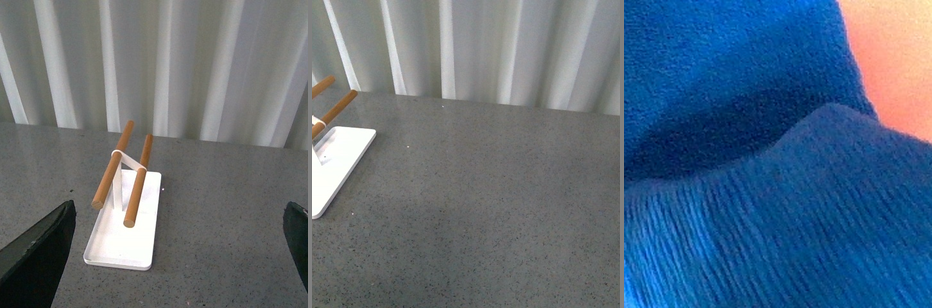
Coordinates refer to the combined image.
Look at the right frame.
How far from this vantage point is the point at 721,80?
0.18 meters

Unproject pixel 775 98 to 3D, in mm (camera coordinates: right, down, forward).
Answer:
(-1, -18, 183)

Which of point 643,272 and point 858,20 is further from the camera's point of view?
point 858,20

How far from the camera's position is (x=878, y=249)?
0.11 meters

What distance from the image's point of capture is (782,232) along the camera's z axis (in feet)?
0.38

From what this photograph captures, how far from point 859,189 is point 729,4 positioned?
94 millimetres

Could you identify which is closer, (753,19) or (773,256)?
(773,256)

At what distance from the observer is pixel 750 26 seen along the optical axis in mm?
185

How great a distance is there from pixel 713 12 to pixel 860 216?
100mm

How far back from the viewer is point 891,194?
0.12 m

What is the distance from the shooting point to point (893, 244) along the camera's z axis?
4.52 inches

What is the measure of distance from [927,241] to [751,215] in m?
0.04

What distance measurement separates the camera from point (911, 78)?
191mm

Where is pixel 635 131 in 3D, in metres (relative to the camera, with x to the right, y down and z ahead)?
(-0.051, -0.008, 0.185)

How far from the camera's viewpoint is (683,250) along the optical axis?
0.12m

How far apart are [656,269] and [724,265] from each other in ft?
0.05

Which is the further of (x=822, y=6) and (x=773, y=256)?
(x=822, y=6)
